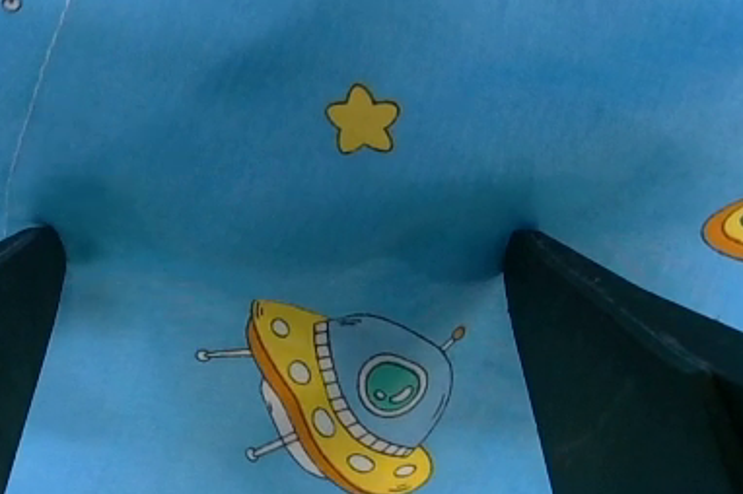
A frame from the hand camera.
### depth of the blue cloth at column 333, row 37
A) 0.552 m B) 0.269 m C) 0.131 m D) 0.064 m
C)

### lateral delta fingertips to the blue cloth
0.009 m to the right

